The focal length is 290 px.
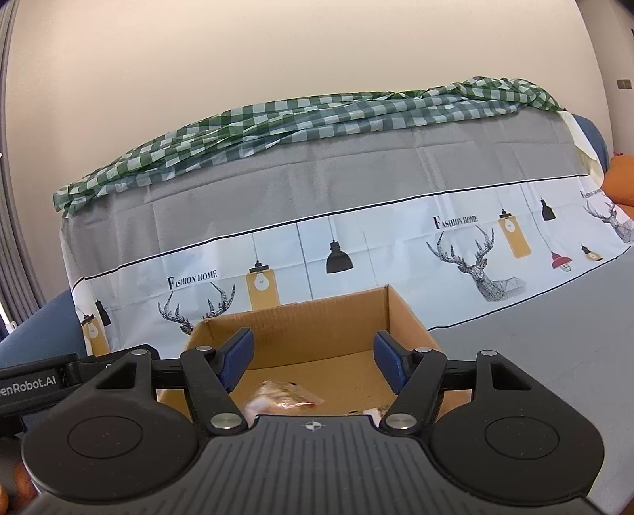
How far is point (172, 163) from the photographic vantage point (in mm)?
571

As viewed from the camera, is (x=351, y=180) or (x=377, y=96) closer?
(x=351, y=180)

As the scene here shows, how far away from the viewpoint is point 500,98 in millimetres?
661

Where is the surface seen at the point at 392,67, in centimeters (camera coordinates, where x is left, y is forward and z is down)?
(-23.7, 72.5, -60.2)

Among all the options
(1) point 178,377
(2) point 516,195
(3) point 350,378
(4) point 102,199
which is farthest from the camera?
(2) point 516,195

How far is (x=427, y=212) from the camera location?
632 mm

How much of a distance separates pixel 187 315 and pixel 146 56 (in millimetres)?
788

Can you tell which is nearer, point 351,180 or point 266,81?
point 351,180

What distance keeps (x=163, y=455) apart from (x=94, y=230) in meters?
0.755

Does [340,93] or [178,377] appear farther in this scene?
[340,93]

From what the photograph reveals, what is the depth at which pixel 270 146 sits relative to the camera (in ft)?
2.004

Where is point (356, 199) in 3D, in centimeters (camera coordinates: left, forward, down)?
(-9.2, 63.2, -14.5)

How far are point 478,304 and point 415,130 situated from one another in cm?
43.5

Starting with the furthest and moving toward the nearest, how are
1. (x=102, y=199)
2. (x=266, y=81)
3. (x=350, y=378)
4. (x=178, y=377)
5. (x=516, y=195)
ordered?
1. (x=266, y=81)
2. (x=516, y=195)
3. (x=102, y=199)
4. (x=350, y=378)
5. (x=178, y=377)

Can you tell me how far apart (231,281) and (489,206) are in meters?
0.640

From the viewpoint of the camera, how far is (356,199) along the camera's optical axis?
2.073 ft

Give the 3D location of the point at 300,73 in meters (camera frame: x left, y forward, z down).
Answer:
(0.039, 0.712, -0.546)

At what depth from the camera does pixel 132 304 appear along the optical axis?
1.963 feet

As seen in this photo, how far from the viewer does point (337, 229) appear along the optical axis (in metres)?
0.629

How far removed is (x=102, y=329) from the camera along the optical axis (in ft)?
1.776

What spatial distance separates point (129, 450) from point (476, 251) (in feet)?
2.305

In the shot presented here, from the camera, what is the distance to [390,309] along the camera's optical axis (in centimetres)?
40.6

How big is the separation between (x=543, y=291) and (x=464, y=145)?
412 millimetres
